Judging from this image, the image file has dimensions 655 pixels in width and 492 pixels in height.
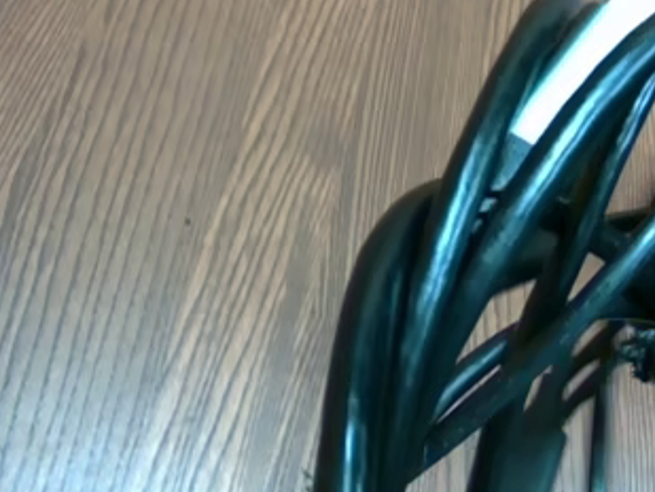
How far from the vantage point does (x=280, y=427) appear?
377mm

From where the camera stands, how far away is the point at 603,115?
3.64 inches

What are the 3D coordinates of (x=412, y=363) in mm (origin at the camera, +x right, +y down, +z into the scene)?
(11, 15, 87)

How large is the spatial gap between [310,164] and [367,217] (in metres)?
0.054

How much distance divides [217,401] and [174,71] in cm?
23.7

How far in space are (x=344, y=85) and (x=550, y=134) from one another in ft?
1.419

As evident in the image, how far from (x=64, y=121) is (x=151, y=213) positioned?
86 millimetres

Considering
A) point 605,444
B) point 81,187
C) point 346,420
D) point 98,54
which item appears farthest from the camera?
point 98,54

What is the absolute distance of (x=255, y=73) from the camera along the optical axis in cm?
50.1

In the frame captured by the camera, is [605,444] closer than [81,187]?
Yes

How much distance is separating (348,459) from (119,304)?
335 mm

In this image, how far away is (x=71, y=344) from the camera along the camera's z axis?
0.377m

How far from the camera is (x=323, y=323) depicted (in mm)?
414

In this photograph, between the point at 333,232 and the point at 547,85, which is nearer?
the point at 547,85

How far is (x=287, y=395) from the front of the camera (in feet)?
1.269

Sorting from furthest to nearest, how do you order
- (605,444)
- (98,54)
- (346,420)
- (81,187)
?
1. (98,54)
2. (81,187)
3. (605,444)
4. (346,420)

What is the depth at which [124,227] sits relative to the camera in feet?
1.374

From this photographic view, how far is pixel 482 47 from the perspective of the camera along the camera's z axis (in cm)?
56.6

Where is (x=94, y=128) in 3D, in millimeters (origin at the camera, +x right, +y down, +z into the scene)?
(-148, -74, 451)

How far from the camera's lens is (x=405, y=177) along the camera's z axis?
483 mm

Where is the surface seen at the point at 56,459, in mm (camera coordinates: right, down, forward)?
(-136, 107, 346)

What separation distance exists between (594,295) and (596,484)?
1.101 feet

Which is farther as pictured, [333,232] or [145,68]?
[145,68]
